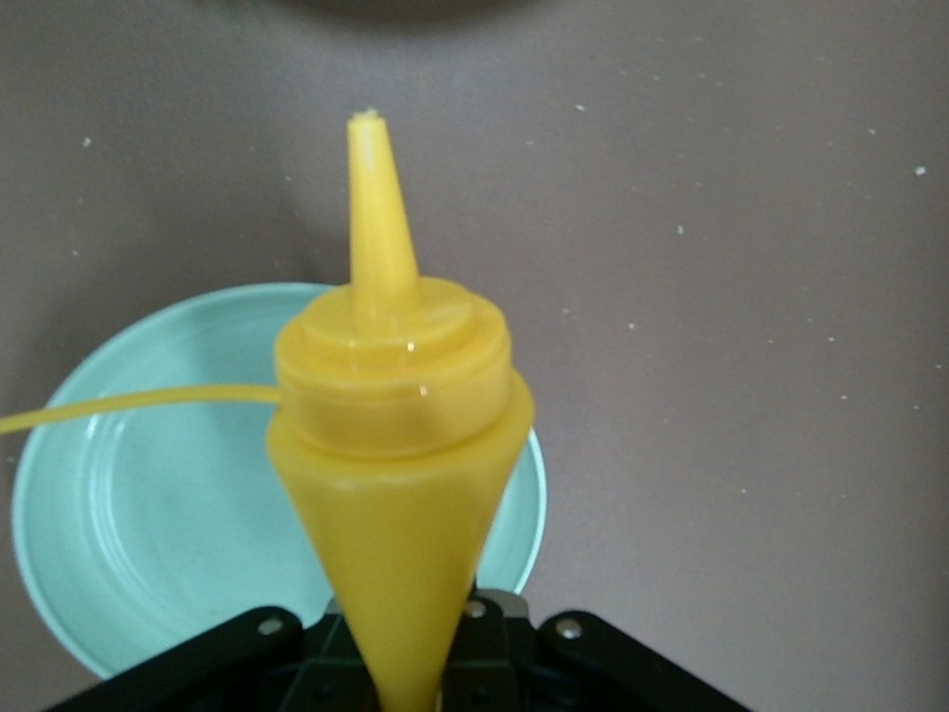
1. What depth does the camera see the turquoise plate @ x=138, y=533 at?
23.3 centimeters.
